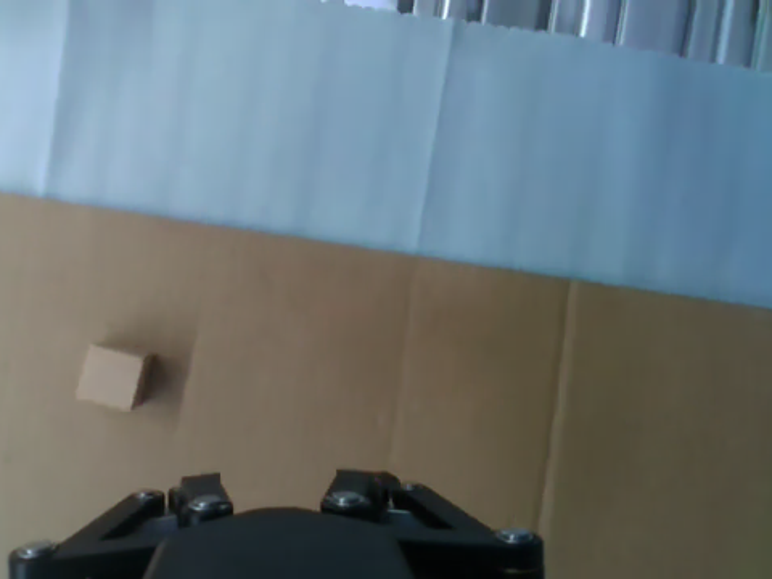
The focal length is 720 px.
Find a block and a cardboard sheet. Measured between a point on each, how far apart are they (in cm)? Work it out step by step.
Block: at (114, 370), depth ≈ 38.0 cm
Cardboard sheet: at (583, 402), depth ≈ 40.4 cm
Difference across the image ≈ 25.5 cm
Depth difference = 40.4 − 38.0 = 2.4 cm
Straight-line distance = √(difference across the image² + depth difference²) = √(25.5² + 2.4²) = 25.6 cm
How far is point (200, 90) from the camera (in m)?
0.42
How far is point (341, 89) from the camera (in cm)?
41.7
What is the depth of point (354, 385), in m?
0.41
